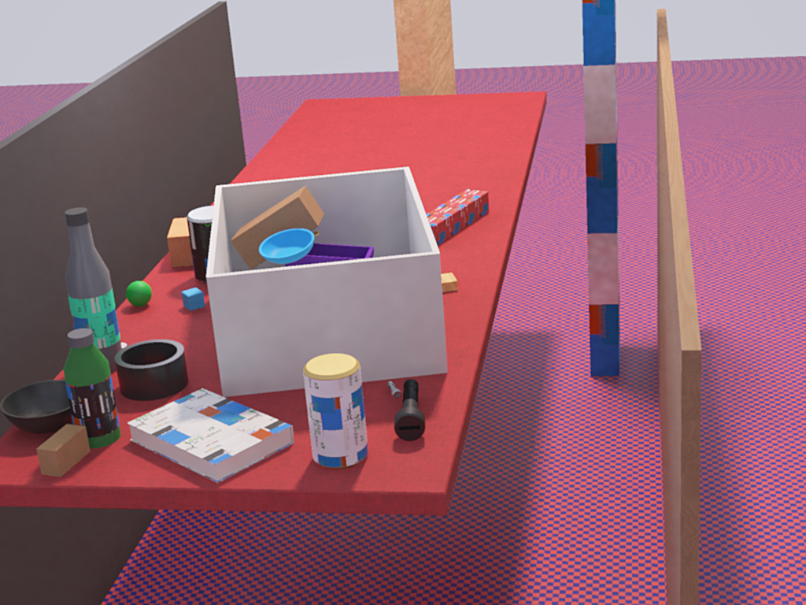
| the spot at pixel (201, 26) camera distance | 3.05 m. |
| Distance (the box at (63, 450), the spot at pixel (147, 295)) | 0.51 m. |
| the box at (63, 450) depth (from camera) | 1.61 m. |
